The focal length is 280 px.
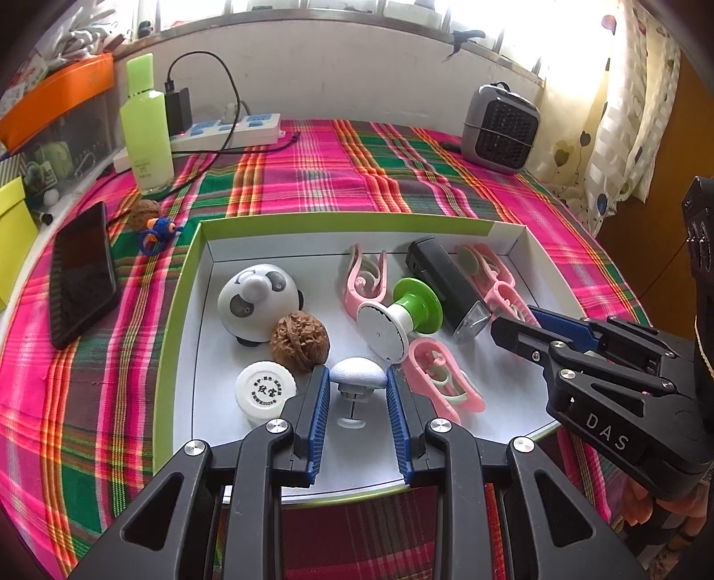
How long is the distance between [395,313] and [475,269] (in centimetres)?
8.7

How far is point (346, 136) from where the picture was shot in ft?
1.110

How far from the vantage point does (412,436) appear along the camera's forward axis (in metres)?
0.073

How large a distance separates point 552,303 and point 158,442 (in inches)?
9.59

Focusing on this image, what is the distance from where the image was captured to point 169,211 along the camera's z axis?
0.646 ft

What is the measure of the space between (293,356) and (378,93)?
1.755ft

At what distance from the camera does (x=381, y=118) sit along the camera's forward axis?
467mm

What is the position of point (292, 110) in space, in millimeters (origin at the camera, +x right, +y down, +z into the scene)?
(-121, -365, 416)

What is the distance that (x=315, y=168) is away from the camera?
26.4 centimetres

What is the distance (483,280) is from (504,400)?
81mm

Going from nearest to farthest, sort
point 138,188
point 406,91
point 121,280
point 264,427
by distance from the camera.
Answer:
point 264,427 < point 121,280 < point 138,188 < point 406,91

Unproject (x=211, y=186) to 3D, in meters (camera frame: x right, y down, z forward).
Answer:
(-0.141, -0.113, 0.222)

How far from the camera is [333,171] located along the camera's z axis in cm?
25.9

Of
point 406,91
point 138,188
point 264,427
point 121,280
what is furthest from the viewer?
point 406,91

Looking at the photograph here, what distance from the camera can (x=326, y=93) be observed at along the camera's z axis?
404 millimetres

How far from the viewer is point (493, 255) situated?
0.181 metres

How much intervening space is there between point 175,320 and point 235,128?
29.3cm

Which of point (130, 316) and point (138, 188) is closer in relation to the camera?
point (130, 316)

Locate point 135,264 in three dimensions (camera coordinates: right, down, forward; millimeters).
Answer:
(-168, -30, 157)

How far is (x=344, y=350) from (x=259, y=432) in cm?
7.4

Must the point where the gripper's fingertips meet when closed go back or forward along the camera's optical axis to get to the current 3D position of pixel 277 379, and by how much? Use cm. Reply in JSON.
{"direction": "back", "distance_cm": 2.3}

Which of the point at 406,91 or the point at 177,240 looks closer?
the point at 177,240

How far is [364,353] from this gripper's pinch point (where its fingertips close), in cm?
1.6

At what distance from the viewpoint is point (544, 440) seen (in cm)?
12.1

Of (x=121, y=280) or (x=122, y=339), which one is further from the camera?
(x=121, y=280)

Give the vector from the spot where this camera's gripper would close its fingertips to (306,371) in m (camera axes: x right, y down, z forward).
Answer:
(-0.022, -0.005, -0.013)

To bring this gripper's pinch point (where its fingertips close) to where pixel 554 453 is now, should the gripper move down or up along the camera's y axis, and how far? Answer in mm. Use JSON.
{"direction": "down", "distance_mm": 56}
